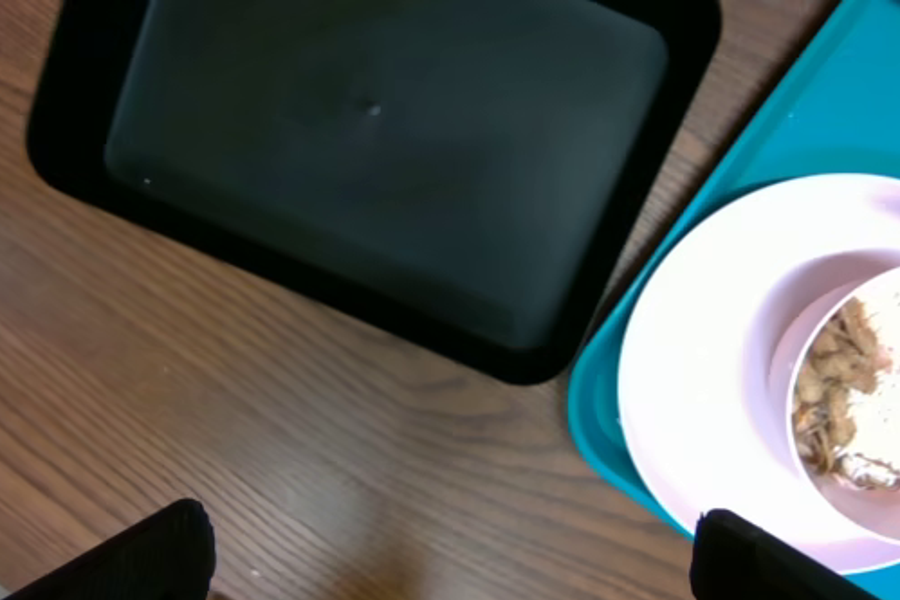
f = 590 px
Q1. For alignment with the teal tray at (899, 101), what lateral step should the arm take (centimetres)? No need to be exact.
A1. The left/right gap between the gripper fingers and the teal tray at (899, 101) measures 20 cm to the right.

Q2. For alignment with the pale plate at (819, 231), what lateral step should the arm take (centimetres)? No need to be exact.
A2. The left/right gap between the gripper fingers and the pale plate at (819, 231) measures 17 cm to the right.

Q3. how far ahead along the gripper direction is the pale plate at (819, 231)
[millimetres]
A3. The approach-axis offset between the TCP and the pale plate at (819, 231) is 188 mm.

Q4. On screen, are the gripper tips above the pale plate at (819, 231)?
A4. No.

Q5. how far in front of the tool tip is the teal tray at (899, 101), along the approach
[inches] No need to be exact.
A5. Counting only the direction the gripper points, the teal tray at (899, 101) is ahead of the jaw tips by 8 in.

